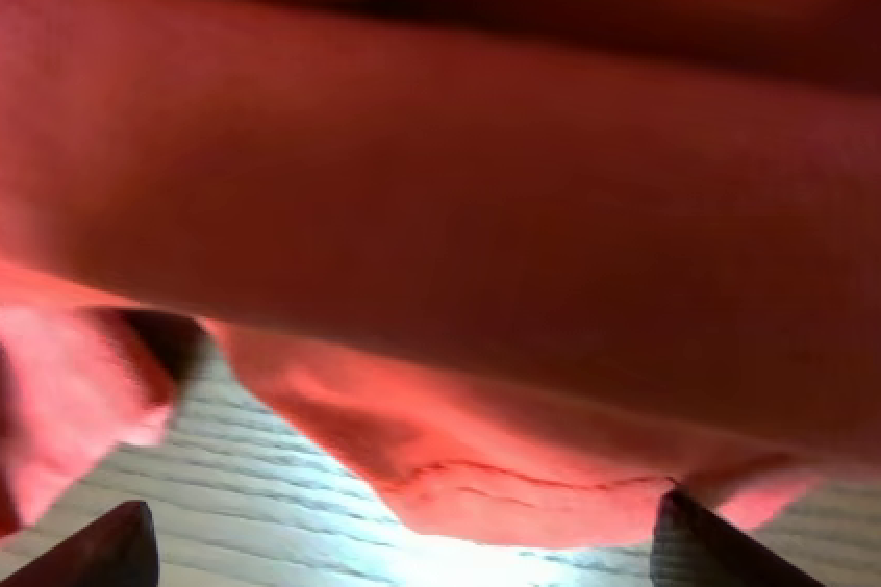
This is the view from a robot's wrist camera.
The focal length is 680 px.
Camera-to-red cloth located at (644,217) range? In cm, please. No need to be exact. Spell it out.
seven centimetres
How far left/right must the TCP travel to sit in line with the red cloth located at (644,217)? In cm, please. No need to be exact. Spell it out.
right: three centimetres
